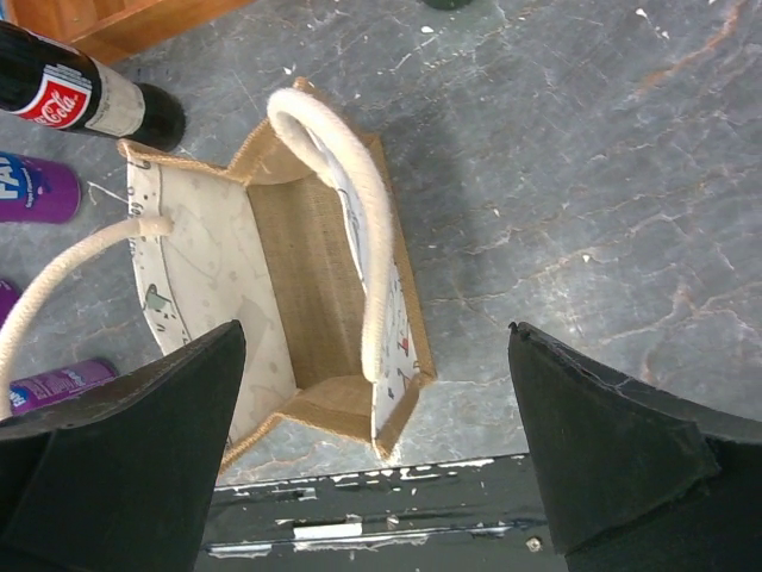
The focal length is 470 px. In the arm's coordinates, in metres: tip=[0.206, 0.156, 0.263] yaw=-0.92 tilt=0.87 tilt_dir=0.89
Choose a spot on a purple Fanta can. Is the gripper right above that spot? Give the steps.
Purple Fanta can: at (41, 191)
Spot straight below the gripper: (457, 291)
Offset right in the picture ≈ -0.380 m
Offset up in the picture ≈ 0.090 m
Picture right, in the arm's axes = (cos(yaw), sin(yaw)) = (cos(-0.92), sin(-0.92)) = (0.606, -0.796)
Picture up, in the arm's axes = (-sin(yaw), cos(yaw)) = (0.796, 0.606)
Move = offset right × picture right + offset up × picture up = -0.380 × (0.606, -0.796) + 0.090 × (0.796, 0.606) = (-0.159, 0.357) m
New position = tip + move = (0.206, 0.156) + (-0.159, 0.357) = (0.047, 0.513) m
Length of the move = √((-0.159)² + 0.357²) = 0.391 m
Lined up (within 0.02 m)? 0.391 ≥ 0.02, so no
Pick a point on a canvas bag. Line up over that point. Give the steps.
Canvas bag: at (283, 244)
Spot straight below the gripper: (457, 291)
Offset right in the picture ≈ -0.156 m
Offset up in the picture ≈ 0.040 m
Picture right, in the arm's axes = (cos(yaw), sin(yaw)) = (cos(-0.92), sin(-0.92)) = (0.606, -0.796)
Picture up, in the arm's axes = (-sin(yaw), cos(yaw)) = (0.796, 0.606)
Move = offset right × picture right + offset up × picture up = -0.156 × (0.606, -0.796) + 0.040 × (0.796, 0.606) = (-0.063, 0.148) m
New position = tip + move = (0.206, 0.156) + (-0.063, 0.148) = (0.143, 0.304) m
Length of the move = √((-0.063)² + 0.148²) = 0.161 m
Lined up before moving (within 0.02 m)? 0.161 ≥ 0.02, so no
